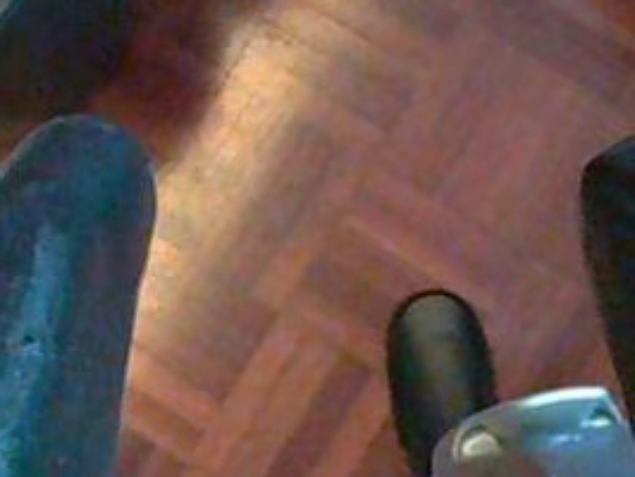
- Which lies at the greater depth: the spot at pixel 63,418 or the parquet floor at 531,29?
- the parquet floor at 531,29
